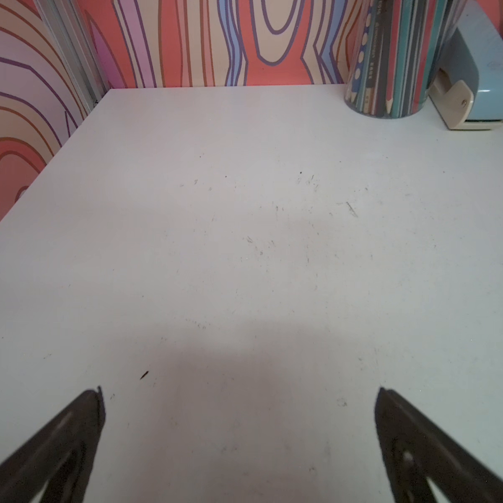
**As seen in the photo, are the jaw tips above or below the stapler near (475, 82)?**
below

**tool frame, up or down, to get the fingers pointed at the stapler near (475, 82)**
up

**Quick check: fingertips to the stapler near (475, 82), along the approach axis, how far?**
22.0cm

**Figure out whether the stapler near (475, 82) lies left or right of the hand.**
right

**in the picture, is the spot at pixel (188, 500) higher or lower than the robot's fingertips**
lower

